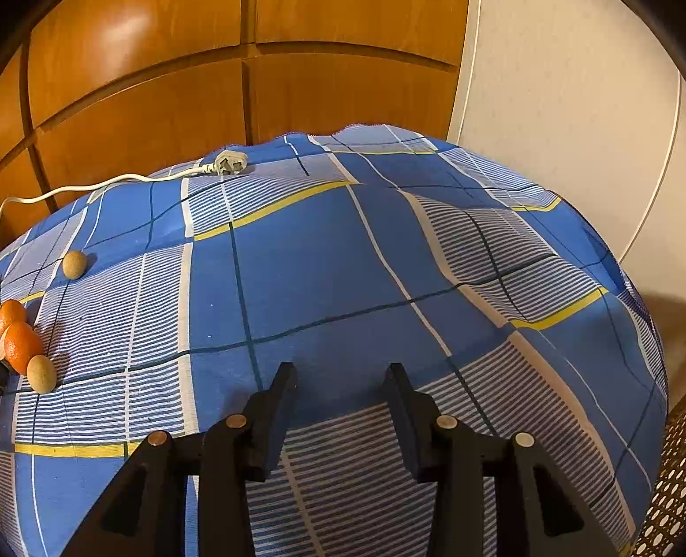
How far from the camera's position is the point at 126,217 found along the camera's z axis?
203mm

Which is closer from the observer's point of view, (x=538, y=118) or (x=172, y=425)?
(x=172, y=425)

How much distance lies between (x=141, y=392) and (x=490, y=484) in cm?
17.3

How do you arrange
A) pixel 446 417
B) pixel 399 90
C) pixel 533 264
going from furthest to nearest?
pixel 399 90 > pixel 533 264 > pixel 446 417

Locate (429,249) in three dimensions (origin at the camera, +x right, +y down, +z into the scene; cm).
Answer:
(6.0, -2.1, 18.2)

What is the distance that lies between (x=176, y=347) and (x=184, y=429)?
4.6cm

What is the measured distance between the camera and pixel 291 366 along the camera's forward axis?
0.11m

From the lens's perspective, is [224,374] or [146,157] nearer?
[224,374]

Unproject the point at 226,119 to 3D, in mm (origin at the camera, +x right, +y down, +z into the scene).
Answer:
(-166, -233, 317)

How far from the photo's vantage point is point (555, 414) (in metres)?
0.08

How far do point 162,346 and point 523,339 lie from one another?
0.20m

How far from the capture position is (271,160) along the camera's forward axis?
302 millimetres

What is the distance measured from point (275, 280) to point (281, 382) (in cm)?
7.6

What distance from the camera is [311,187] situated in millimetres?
196

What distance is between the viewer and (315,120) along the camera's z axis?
1.225 ft

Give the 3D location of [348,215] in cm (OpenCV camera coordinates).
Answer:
(0.4, -4.5, 18.8)

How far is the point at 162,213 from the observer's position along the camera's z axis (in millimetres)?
201

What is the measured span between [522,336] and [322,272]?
124mm

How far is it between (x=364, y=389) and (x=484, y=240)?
0.444 ft

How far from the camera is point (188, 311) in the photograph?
0.452ft

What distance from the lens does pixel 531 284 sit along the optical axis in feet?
0.53

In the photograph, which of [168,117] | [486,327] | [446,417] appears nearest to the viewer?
[446,417]

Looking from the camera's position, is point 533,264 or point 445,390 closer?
point 445,390
